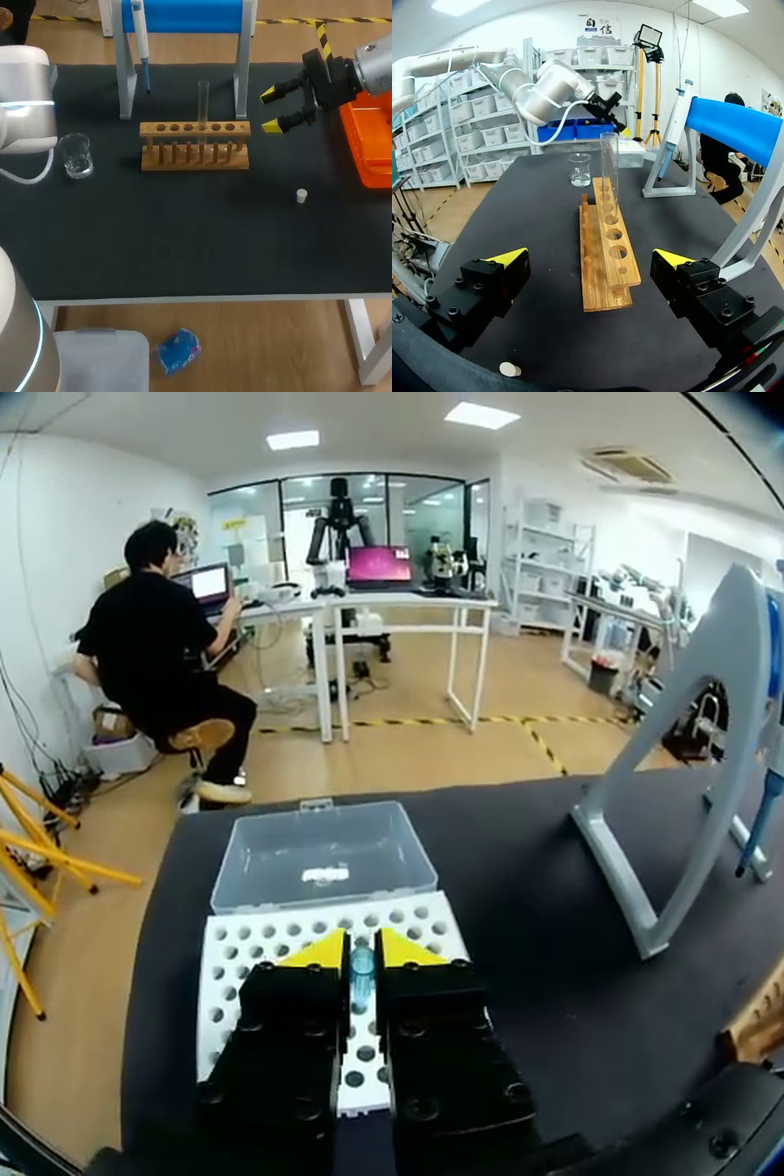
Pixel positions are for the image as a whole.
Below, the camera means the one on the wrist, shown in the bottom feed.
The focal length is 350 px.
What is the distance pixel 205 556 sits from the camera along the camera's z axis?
3.505 meters

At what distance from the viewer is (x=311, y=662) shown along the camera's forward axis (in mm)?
2777

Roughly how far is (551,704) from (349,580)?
1589 mm

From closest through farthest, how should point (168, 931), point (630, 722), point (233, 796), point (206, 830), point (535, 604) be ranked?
point (168, 931)
point (206, 830)
point (233, 796)
point (630, 722)
point (535, 604)

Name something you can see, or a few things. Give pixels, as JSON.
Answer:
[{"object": "clear lid", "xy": [323, 854]}, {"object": "tip box", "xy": [247, 963]}]

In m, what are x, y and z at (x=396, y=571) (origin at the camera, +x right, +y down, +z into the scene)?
(0.046, -1.152, 1.622)

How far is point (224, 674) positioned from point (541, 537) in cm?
410.4

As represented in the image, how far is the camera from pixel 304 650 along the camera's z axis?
303.6 centimetres

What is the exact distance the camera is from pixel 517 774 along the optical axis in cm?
163.5

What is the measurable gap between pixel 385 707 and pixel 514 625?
259.8cm

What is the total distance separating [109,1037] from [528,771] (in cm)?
207.6

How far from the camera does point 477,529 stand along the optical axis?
4.237 m

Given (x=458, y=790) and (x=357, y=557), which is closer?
(x=458, y=790)

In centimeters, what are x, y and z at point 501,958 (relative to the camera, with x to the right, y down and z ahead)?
(7.8, 11.9, 21.1)

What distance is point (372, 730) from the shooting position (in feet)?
6.235

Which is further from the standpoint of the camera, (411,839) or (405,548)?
(405,548)

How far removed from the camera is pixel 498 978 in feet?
0.652

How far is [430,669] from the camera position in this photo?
104.47 inches
